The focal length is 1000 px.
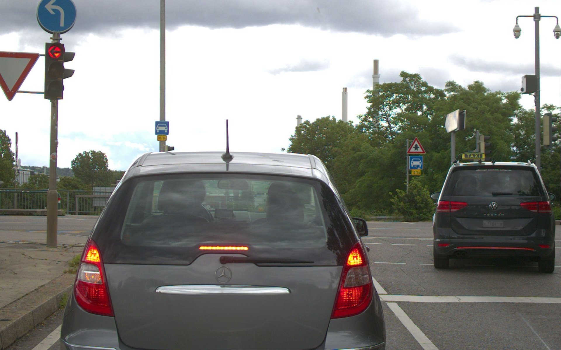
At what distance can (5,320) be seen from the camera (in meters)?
8.29

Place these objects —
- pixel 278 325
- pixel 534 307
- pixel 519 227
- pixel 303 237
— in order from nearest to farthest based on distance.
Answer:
1. pixel 278 325
2. pixel 303 237
3. pixel 534 307
4. pixel 519 227

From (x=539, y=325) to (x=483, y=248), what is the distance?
423cm

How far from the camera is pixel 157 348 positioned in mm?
5059

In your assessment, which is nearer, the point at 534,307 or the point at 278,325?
the point at 278,325

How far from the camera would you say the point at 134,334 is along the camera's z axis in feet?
16.6

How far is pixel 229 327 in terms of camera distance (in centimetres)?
500

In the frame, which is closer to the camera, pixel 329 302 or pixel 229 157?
pixel 329 302

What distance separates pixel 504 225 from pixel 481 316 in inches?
157

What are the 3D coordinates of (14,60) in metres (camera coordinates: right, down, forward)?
(-3.97, -1.66, 15.06)

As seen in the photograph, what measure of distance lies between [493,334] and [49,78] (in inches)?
355

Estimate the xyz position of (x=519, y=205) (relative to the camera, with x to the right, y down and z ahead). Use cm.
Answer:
(333, 47, 1383)

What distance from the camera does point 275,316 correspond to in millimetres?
5015

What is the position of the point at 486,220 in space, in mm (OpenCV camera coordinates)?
(2860, 678, 13786)

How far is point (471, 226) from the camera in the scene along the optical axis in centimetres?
1399

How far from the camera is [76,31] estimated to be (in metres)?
15.4

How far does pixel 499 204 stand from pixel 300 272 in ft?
30.3

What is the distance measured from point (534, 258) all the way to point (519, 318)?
3.93m

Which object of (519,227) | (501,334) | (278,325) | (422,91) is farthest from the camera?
(422,91)

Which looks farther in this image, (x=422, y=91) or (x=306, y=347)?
(x=422, y=91)

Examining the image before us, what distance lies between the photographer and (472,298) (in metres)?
11.6

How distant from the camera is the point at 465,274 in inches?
564

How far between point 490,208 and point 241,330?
925 centimetres
